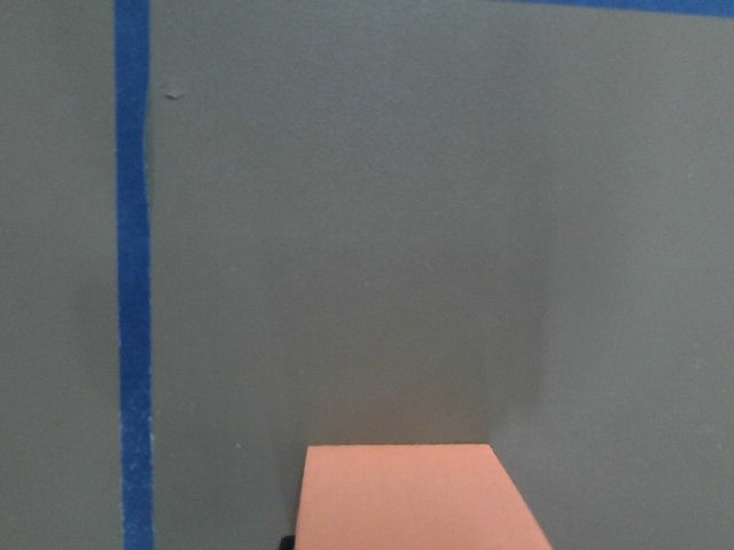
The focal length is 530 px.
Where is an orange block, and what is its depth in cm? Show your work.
Pixel: (371, 497)
Opposite edges: (301, 497), (521, 497)
Apparent size = 521 - 301 = 220 px
Real size ≈ 6.0 cm
Depth = focal length × real size / apparent size = 530 × 6.0 / 220 = 14.5 cm
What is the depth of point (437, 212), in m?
0.169
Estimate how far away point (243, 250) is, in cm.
16.6
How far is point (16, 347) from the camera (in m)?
0.166
